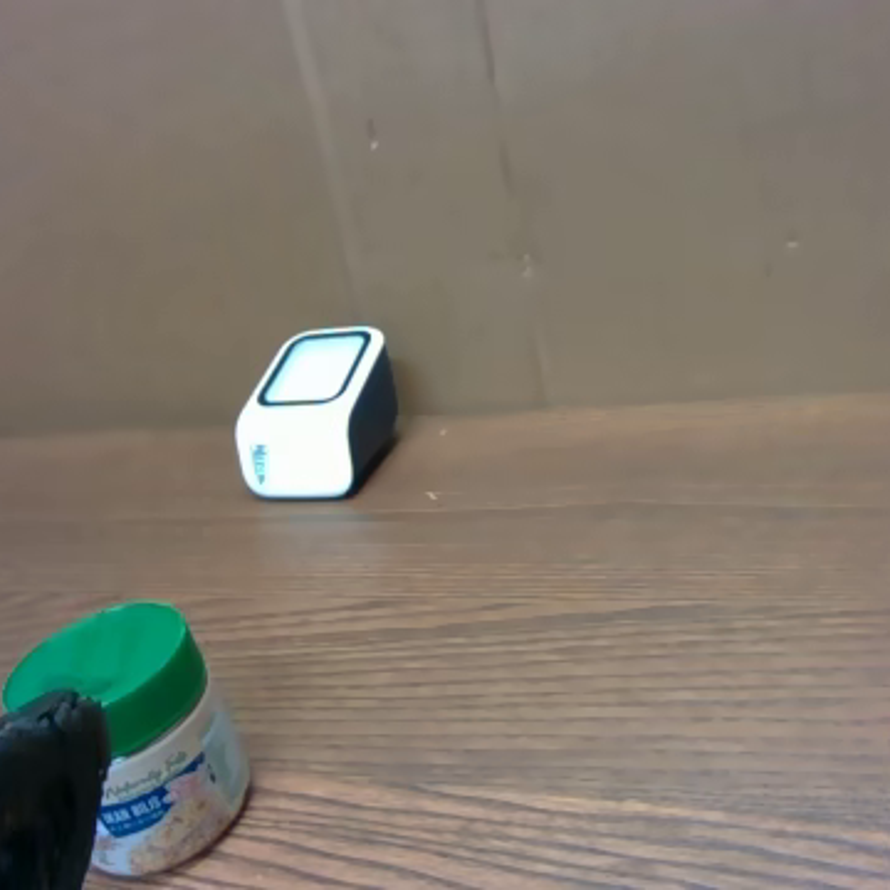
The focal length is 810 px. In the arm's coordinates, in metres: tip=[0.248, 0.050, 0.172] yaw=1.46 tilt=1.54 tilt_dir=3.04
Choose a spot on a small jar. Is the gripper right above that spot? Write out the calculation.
Small jar: pixel (122, 656)
Where the gripper would land: below the picture
Gap right in the picture ≈ -0.166 m
Gap up in the picture ≈ 0.159 m
Picture right, in the arm's axes = (cos(yaw), sin(yaw)) = (cos(1.46), sin(1.46)) = (0.111, 0.994)
Picture up, in the arm's axes = (-sin(yaw), cos(yaw)) = (-0.994, 0.111)
Move = gap right × picture right + gap up × picture up = -0.166 × (0.111, 0.994) + 0.159 × (-0.994, 0.111) = (-0.176, -0.147) m
Target = tip + move = (0.248, 0.050) + (-0.176, -0.147) = (0.072, -0.097) m
Distance to move = √((-0.176)² + (-0.147)²) = 0.229 m
Lined up (within 0.02 m)? 0.229 ≥ 0.02, so no
